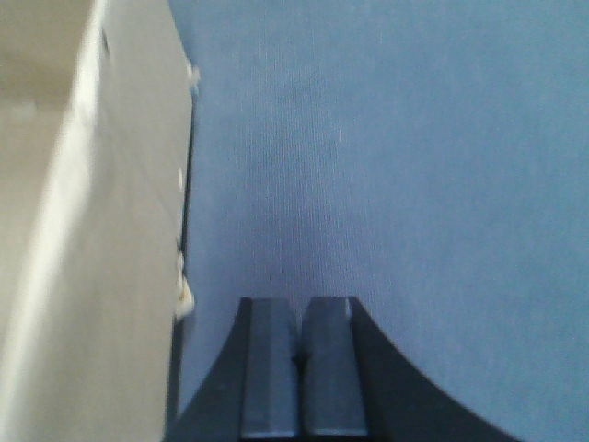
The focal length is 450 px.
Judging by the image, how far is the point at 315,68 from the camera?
1.563 feet

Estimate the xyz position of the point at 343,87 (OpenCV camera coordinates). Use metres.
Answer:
(0.051, -0.119, 0.463)

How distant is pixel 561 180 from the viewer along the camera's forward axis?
0.407 meters

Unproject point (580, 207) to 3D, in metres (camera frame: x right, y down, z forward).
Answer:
(0.246, 0.002, 0.395)

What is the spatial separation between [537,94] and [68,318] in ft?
1.520

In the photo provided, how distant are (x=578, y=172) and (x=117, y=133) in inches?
15.45

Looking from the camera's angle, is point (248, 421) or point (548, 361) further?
point (548, 361)

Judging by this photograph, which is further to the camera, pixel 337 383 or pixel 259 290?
pixel 259 290

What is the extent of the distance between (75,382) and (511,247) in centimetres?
34.5

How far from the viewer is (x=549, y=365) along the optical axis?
13.27 inches

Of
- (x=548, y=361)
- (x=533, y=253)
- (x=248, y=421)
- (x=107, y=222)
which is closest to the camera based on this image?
(x=248, y=421)

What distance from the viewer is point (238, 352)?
9.0cm

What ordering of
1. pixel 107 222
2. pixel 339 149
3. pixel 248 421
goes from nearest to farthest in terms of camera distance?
pixel 248 421
pixel 107 222
pixel 339 149

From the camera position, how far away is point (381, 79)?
46.7 cm

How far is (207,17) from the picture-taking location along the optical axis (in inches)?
20.19

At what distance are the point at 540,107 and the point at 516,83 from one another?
35 mm

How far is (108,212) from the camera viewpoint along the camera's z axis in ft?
0.553

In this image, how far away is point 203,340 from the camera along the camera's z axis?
34.9 cm

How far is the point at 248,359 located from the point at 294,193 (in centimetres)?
32.3

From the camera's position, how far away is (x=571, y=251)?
1.237ft

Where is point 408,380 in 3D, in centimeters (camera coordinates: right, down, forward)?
(1.9, 3.0, 7.8)

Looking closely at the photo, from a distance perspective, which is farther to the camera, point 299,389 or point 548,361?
point 548,361

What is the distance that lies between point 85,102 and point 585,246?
1.275 ft
